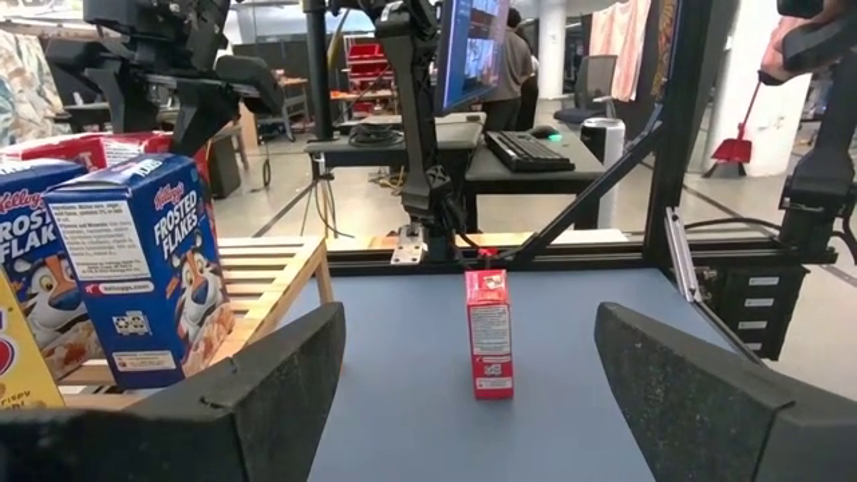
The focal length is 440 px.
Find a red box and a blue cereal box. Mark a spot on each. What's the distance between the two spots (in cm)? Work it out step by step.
Red box: pixel (489, 320), depth ≈ 41.5 cm
Blue cereal box: pixel (129, 213), depth ≈ 20.6 cm
Difference across the image ≈ 21.9 cm
Depth difference = 41.5 − 20.6 = 20.9 cm
Distance = √(difference across the image² + depth difference²) = √(21.9² + 20.9²) = 30.3 cm
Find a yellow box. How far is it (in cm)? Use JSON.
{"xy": [28, 387], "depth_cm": 17.5}
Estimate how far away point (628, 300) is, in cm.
62.3
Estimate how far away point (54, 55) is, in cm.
35.8
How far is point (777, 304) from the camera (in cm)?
70.8
